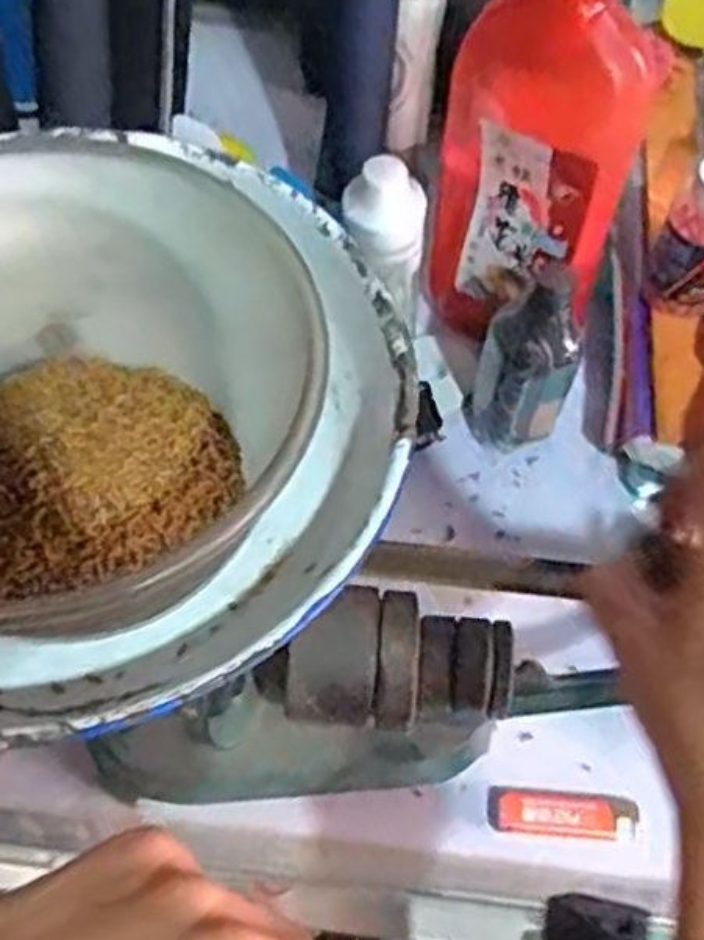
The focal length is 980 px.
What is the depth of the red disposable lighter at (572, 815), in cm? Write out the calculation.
Edge pixels: (486, 809), (640, 821)
True size ≈ 8.5 cm
Size in the image = √((640 - 486)² + (821 - 809)²) = 154 px
Depth = focal length · true size / size in the image = 980 · 8.5 / 154 = 54.1 cm
